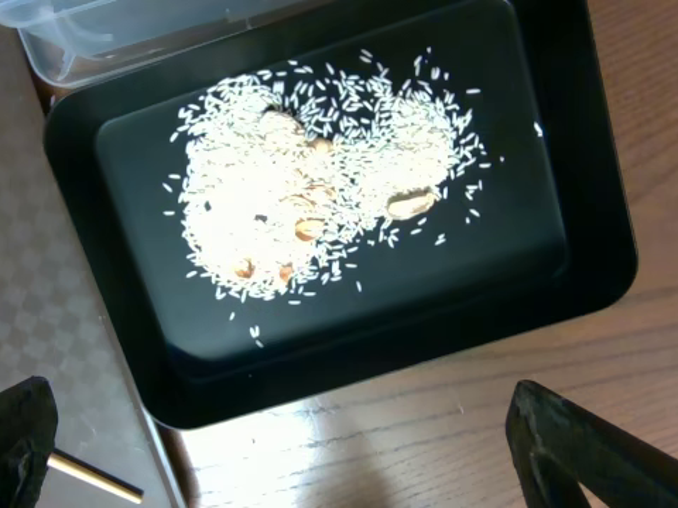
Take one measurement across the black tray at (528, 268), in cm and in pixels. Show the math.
Real span ≈ 27.4 cm
Opposite edges: (92, 266), (606, 115)
Span in pixels = √((606 - 92)² + (266 - 115)²) = 536 px
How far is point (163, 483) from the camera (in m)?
0.30
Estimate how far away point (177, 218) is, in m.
0.27
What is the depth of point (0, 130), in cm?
26.3
